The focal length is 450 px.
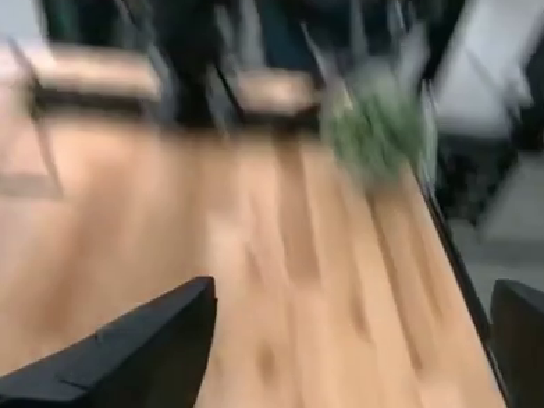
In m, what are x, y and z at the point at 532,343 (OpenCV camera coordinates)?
(0.051, 0.027, 0.082)

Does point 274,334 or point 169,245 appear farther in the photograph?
point 169,245

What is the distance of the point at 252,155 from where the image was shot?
76.1cm

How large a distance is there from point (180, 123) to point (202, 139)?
1.72 inches

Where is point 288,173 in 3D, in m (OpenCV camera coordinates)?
(0.029, -0.049, 0.737)

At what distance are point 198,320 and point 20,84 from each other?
2.802 ft

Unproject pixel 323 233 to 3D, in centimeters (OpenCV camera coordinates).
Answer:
(7.5, 4.2, 64.0)

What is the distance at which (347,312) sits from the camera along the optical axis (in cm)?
53.8

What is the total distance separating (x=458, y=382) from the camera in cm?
48.0

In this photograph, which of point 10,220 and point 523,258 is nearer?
point 10,220

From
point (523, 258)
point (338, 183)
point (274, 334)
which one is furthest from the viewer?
point (523, 258)

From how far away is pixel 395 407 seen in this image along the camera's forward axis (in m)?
0.452

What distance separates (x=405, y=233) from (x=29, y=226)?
1.648 ft

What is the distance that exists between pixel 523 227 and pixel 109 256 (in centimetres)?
228.1

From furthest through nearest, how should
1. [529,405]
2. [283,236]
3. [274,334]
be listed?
[283,236], [274,334], [529,405]

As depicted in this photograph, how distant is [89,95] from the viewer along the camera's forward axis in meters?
0.818

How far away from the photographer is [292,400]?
1.471 ft

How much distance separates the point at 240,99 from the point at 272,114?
2.29 inches

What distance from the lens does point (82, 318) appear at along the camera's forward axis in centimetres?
49.6

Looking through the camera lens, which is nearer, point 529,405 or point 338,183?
point 529,405

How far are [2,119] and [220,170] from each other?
33.6 cm

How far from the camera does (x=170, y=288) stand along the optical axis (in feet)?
1.757

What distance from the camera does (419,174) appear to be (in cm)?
63.6
